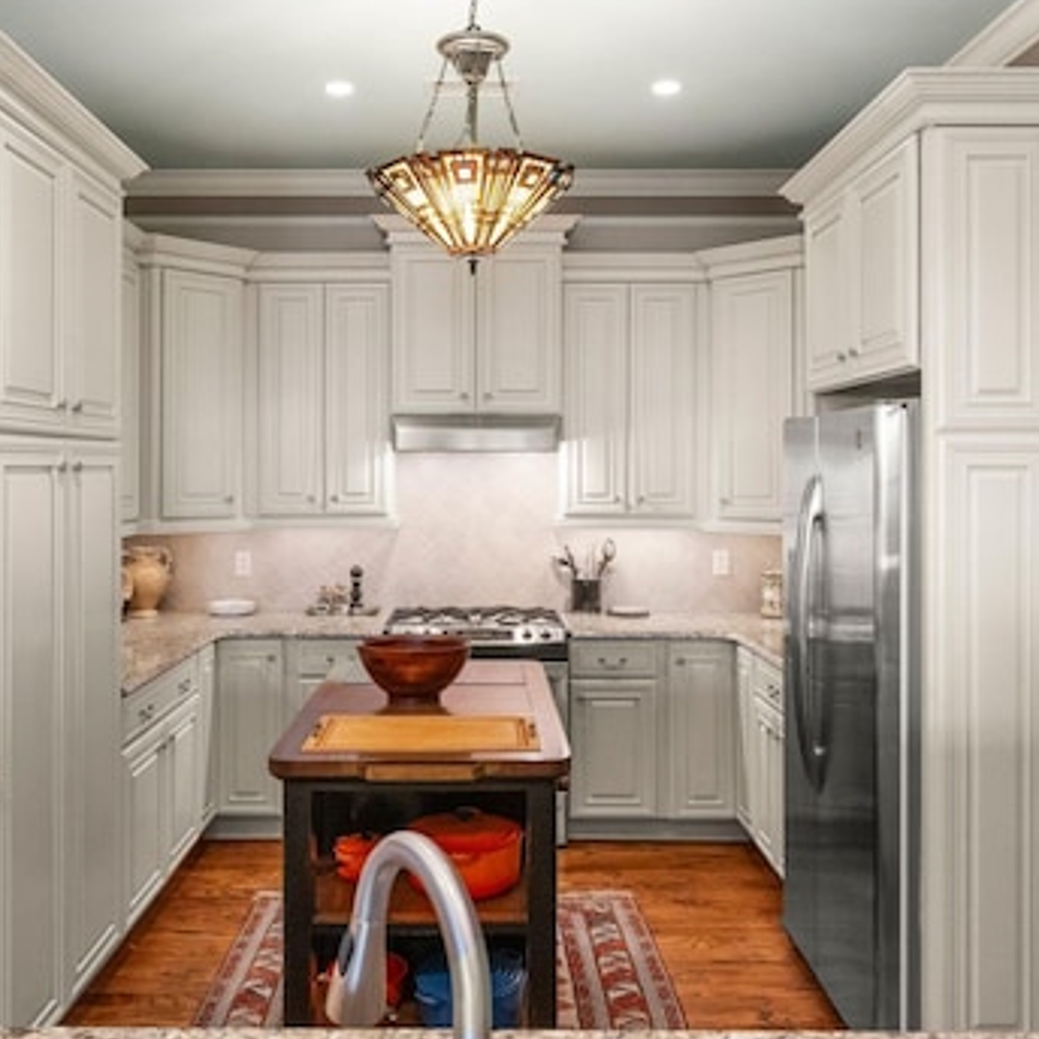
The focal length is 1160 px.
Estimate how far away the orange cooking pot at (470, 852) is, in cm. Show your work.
Opposite edges: (411, 829), (522, 829)
Actual size ≈ 24.2 cm
Apparent size = 522 − 411 = 111 px
Distance from the camera = focal length × actual size ÷ apparent size = 1160 × 24.2 ÷ 111 = 252.9 cm
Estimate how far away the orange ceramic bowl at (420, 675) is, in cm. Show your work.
Opposite edges: (357, 653), (469, 653)
Actual size ≈ 30.4 cm
Apparent size = 469 − 357 = 112 px
Distance from the camera = focal length × actual size ÷ apparent size = 1160 × 30.4 ÷ 112 = 314.9 cm
